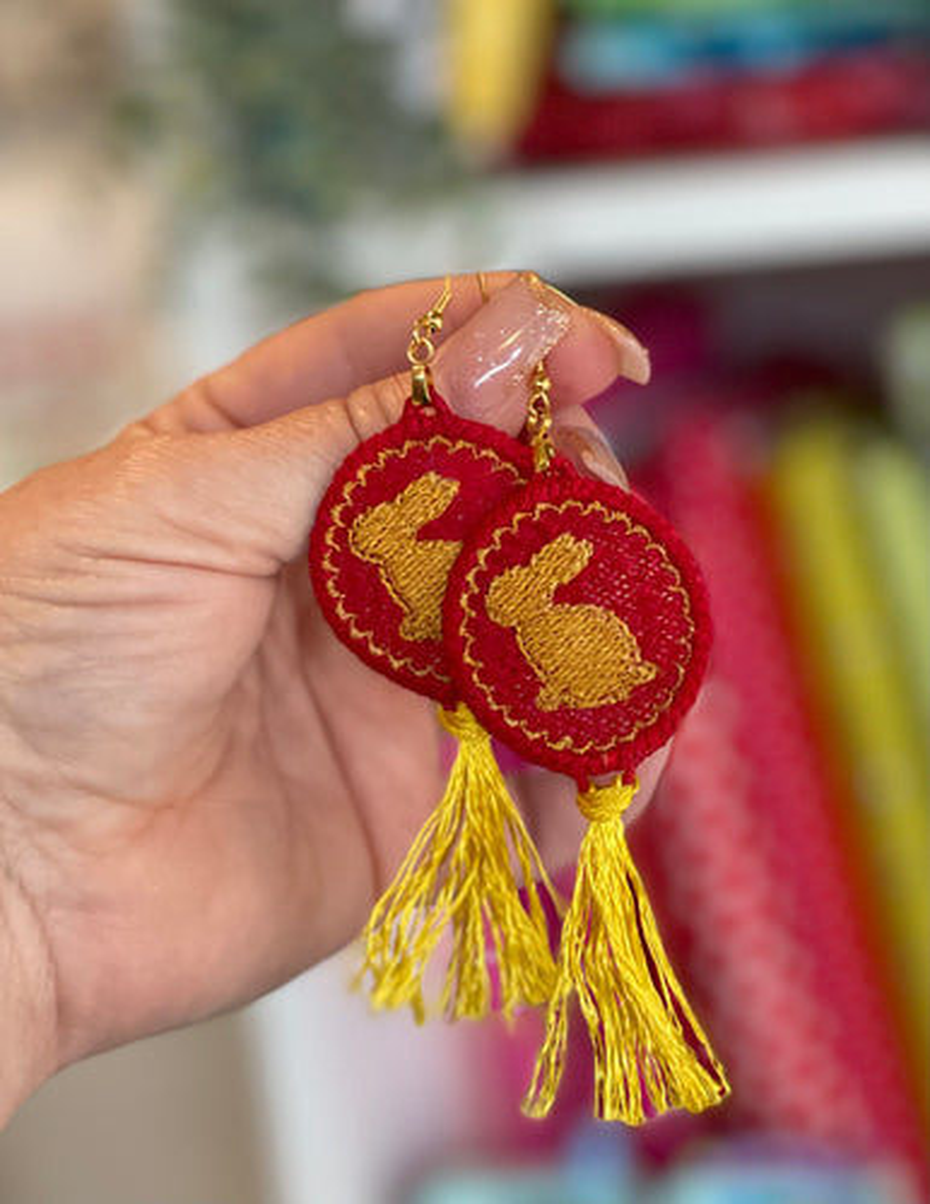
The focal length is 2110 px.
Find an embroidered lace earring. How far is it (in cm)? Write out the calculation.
Position in the image: (589, 713)
Edge pixels: (545, 374), (639, 1118)
Size in the image = √((639 − 545)² + (1118 − 374)²) = 750 px
Real size ≈ 8.9 cm
Distance from the camera = focal length × real size / size in the image = 2110 × 8.9 / 750 = 25.0 cm
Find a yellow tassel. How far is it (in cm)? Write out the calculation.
Position in the image: (622, 988)
Edge pixels: (591, 788), (642, 1120)
Size in the image = √((642 − 591)² + (1120 − 788)²) = 336 px
Real size ≈ 4.0 cm
Distance from the camera = focal length × real size / size in the image = 2110 × 4.0 / 336 = 25.1 cm
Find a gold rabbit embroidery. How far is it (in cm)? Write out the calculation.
Position in the image: (567, 632)
Edge pixels: (521, 564), (617, 701)
Size in the image = √((617 − 521)² + (701 − 564)²) = 167 px
Real size ≈ 2.0 cm
Distance from the camera = focal length × real size / size in the image = 2110 × 2.0 / 167 = 25.3 cm
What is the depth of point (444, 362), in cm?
24.9
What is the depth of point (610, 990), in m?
0.255
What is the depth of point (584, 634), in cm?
25.2
